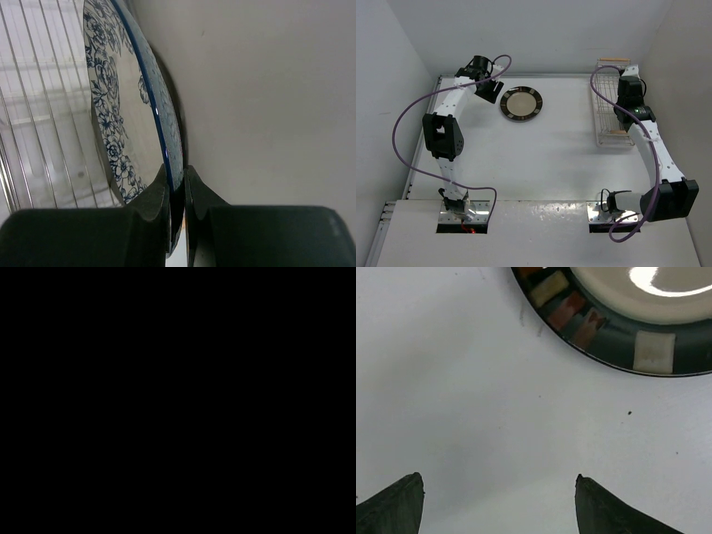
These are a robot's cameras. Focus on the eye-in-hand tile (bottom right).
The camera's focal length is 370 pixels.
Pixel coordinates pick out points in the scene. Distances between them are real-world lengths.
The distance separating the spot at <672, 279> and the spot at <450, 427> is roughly 191 millimetres.
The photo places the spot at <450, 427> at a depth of 296 millimetres.
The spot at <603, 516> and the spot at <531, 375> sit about 185 millimetres from each other.
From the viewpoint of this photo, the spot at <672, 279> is 248 millimetres away.
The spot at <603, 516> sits 103 millimetres from the camera.
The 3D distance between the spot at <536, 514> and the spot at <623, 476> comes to 80 millimetres.
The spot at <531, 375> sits 279 millimetres from the camera.
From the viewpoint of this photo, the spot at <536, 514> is 310 millimetres away.
